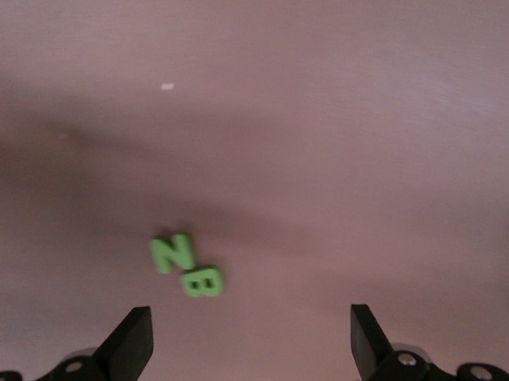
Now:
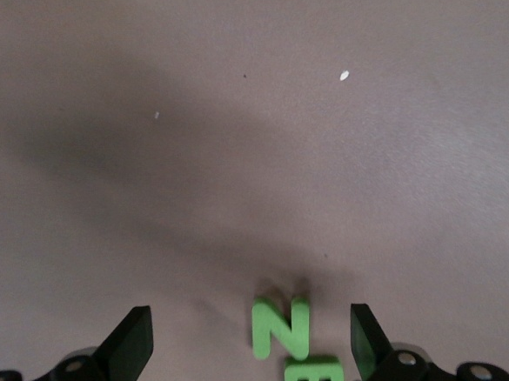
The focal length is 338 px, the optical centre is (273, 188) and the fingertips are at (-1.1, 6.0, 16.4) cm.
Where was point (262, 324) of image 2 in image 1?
[161, 254]
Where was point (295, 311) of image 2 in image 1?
[178, 239]
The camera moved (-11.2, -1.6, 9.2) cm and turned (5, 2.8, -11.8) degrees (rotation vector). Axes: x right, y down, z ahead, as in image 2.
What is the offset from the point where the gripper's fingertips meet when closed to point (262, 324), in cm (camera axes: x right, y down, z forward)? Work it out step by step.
Same point in image 1: (161, 254)
Lens distortion: small
Without the rotation = (161, 254) rotated by (-5, -2.8, 11.8) degrees = (125, 259)
Disparity in x = 125 - 262 = -137 px
Pixels from centre = 125 - 273 = -148 px
Depth = (focal length * move right - pixels from centre * move ahead) / disparity = (338 * (-11.2) - (-148) * 9.2) / (-137) = (-3785.6 - (-1361.6)) / (-137) = -2424 / (-137) = 17.7 cm
Right of the camera = (x - centre x) * depth / focal length = (262 - 273) * 17.7 / 338 = -0.6 cm
Down from the camera = (y - centre y) * depth / focal length = (324 - 188) * 17.7 / 338 = 7.1 cm
Offset = (right, down, depth) - fingertips = (-0.6, 7.1, 17.7) - (-1.1, 6.0, 16.4) = (0.5, 1.1, 1.3) cm
Between the fingers? maybe
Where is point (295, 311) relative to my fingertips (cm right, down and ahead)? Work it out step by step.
Same point in image 1: (178, 239)
Lens distortion: small
Without the rotation = (178, 239) rotated by (-5, -2.8, 11.8) degrees = (147, 247)
Disparity in x = 147 - 295 = -148 px
Pixels from centre = 147 - 273 = -126 px
Depth = (focal length * move right - pixels from centre * move ahead) / disparity = (338 * (-11.2) - (-126) * 9.2) / (-148) = (-3785.6 - (-1159.2)) / (-148) = -2626.4 / (-148) = 17.7 cm
Right of the camera = (x - centre x) * depth / focal length = (295 - 273) * 17.7 / 338 = 1.2 cm
Down from the camera = (y - centre y) * depth / focal length = (311 - 188) * 17.7 / 338 = 6.4 cm
Offset = (right, down, depth) - fingertips = (1.2, 6.4, 17.7) - (-1.1, 6.0, 16.4) = (2.3, 0.4, 1.3) cm
Between the fingers? maybe
